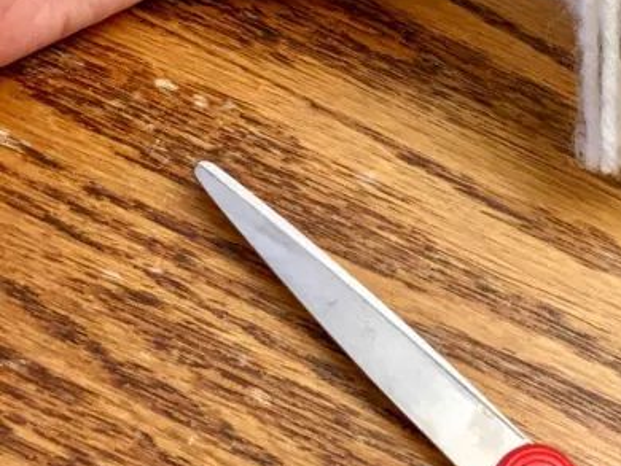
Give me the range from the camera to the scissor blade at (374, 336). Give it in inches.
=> I'd estimate 13.5 in.
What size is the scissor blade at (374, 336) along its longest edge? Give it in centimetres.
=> 7.8 cm or so.
